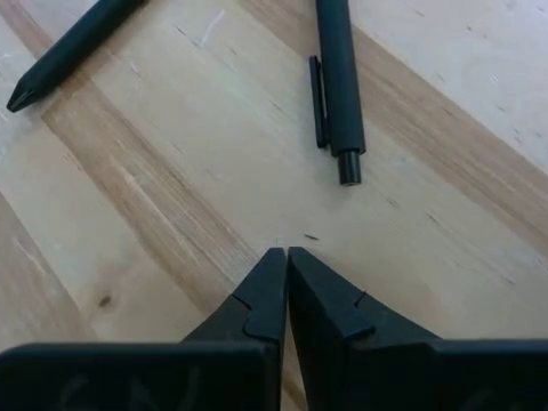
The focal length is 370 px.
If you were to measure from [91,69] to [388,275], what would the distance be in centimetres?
12.9

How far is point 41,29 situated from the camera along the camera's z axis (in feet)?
0.48

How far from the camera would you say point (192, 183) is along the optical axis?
12.3 cm

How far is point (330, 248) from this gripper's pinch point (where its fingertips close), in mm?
12

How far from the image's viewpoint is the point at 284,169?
0.12 meters

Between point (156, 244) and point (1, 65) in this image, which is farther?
point (1, 65)

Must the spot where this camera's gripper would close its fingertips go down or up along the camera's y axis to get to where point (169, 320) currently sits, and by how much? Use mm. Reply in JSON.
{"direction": "down", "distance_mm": 19}

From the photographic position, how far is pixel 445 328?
10.2cm

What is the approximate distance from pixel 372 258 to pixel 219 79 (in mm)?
78

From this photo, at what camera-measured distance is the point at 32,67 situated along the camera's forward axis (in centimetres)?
13.6

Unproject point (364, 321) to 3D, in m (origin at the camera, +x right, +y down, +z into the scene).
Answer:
(0.016, 0.020, 0.066)

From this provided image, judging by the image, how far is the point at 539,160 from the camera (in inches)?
4.11

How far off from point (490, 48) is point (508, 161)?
0.114 feet

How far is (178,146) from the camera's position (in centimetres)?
12.6

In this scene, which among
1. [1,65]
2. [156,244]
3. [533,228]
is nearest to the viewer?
[533,228]

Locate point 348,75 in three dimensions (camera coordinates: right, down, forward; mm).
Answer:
(22, -38, 111)

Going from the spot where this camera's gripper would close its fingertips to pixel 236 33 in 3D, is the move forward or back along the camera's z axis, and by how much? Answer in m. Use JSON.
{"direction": "forward", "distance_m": 0.019}

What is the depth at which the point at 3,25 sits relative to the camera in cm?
15.1

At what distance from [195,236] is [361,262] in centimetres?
5.2

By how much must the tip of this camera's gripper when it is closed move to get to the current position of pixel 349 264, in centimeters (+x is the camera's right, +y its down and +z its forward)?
(1.6, -0.1, 0.0)

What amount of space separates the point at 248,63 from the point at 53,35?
0.279ft

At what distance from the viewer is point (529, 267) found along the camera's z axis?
0.10m

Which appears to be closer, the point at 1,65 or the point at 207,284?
the point at 207,284

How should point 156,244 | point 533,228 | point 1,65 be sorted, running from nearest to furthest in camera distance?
1. point 533,228
2. point 156,244
3. point 1,65

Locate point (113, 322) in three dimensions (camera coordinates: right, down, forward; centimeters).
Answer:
(-5.3, 3.9, 12.1)
